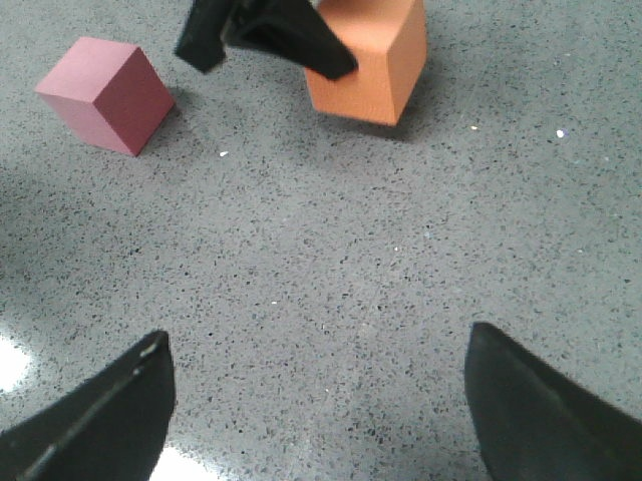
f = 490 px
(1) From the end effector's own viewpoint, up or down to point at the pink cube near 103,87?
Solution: up
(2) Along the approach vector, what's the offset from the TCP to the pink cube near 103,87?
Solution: 25.8 cm
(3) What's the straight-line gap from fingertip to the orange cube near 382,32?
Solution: 21.6 cm
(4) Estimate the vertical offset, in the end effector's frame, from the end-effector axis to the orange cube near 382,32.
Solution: 7.6 cm up
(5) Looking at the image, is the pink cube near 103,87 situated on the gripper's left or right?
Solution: left
